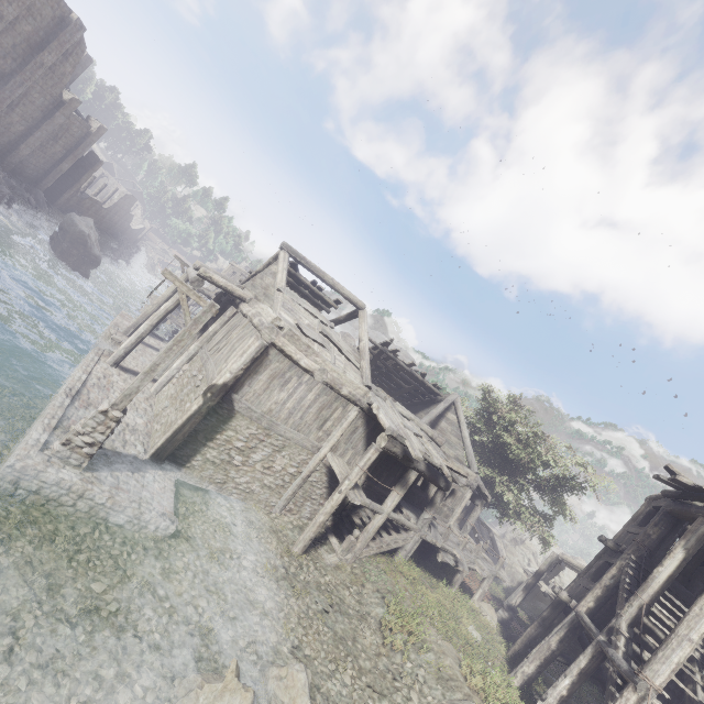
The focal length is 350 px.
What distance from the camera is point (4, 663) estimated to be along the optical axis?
5.03 m

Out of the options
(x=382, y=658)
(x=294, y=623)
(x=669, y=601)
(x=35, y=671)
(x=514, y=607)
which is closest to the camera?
(x=35, y=671)

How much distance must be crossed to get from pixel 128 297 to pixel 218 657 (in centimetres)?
3558

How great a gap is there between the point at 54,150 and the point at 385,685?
46.3 meters

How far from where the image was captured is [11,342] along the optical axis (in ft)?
41.8

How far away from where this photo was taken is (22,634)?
5477 millimetres

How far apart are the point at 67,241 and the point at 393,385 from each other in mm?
29058

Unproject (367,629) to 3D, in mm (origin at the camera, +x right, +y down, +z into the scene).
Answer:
(481, 8371, 10609)

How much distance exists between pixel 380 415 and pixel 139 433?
8.27m

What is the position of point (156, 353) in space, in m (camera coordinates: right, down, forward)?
(-10.83, 0.09, 19.52)

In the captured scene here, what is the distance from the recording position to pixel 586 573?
1423 cm

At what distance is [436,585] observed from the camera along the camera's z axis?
52.7 feet

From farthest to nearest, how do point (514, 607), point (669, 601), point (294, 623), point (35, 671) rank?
point (514, 607)
point (669, 601)
point (294, 623)
point (35, 671)

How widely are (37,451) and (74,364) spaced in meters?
8.30

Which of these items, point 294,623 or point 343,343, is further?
point 343,343

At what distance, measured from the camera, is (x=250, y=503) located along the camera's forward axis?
13.3 meters

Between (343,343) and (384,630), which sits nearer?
(384,630)

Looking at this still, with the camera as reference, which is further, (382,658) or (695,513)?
(695,513)

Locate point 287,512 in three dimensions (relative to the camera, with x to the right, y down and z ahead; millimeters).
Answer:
(-2567, 6383, 14039)

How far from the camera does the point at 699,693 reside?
30.3 feet

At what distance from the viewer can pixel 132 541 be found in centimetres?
847

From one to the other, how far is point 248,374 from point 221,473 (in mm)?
3721

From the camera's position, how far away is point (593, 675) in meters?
13.3
